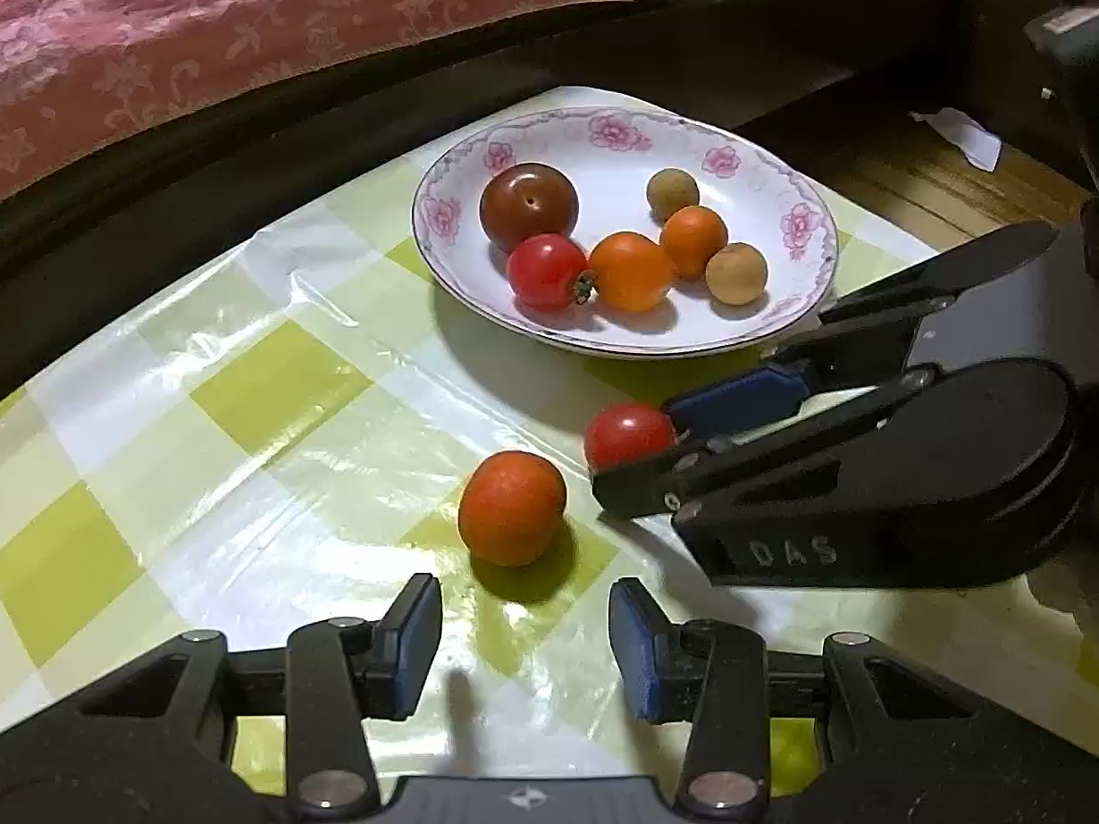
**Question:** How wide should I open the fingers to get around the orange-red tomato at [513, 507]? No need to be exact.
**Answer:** 3 centimetres

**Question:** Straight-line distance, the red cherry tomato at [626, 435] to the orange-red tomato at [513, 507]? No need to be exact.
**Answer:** 5 centimetres

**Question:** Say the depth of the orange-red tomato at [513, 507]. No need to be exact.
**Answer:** 18 centimetres

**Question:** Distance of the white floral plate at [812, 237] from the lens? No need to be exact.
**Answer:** 26 centimetres

